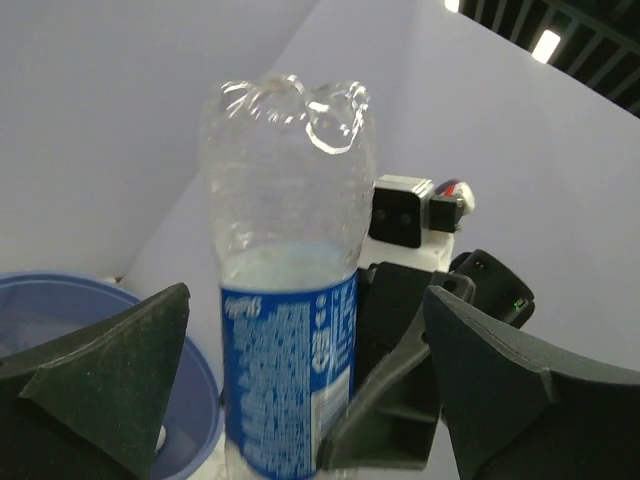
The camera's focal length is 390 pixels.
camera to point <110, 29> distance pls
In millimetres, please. about 579 millimetres
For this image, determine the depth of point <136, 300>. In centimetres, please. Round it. about 46 centimetres
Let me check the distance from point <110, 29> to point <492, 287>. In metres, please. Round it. about 0.64 metres
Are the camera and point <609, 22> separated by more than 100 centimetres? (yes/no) yes
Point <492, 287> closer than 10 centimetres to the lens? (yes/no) no
